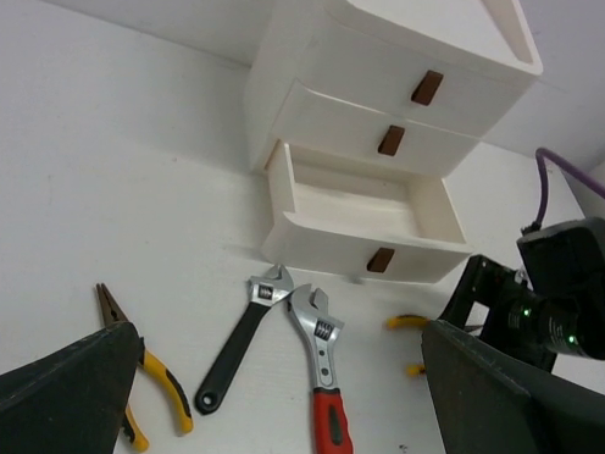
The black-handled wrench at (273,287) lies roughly 36.5 cm from the fingertips.
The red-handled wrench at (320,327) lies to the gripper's right.
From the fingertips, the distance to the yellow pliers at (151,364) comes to 29.9 cm.
